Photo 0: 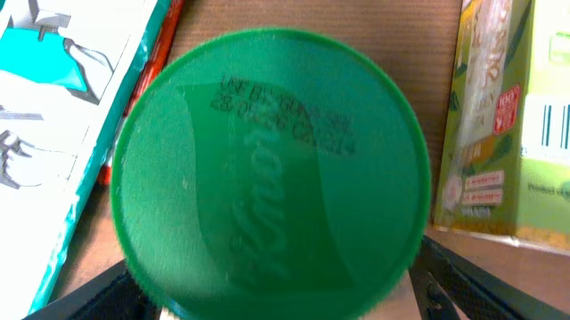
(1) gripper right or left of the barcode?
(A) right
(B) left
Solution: B
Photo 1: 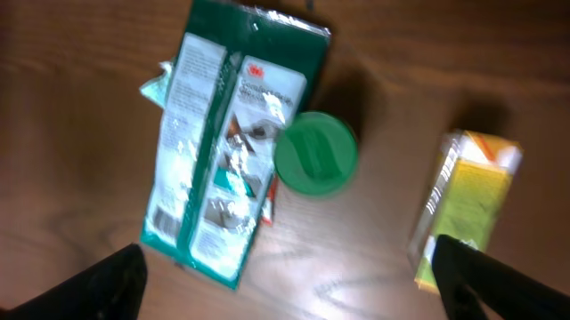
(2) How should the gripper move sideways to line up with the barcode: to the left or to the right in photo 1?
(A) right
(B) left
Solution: B
